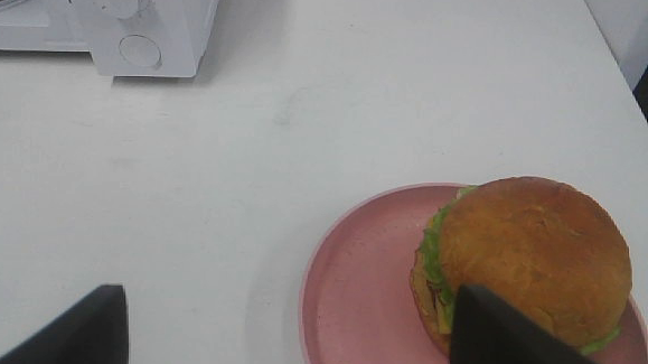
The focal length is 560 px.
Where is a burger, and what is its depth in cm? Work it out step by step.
Position in the image: (525, 260)
Edge pixels: (414, 263), (630, 267)
Apparent span = √((630 − 414)² + (267 − 263)²) = 216 px
Physical span ≈ 12.4 cm
Depth = focal length × physical span / apparent span = 560 × 12.4 / 216 = 32.1 cm
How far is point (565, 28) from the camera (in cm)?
58.6
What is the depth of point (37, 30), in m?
0.491
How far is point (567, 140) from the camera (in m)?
0.485
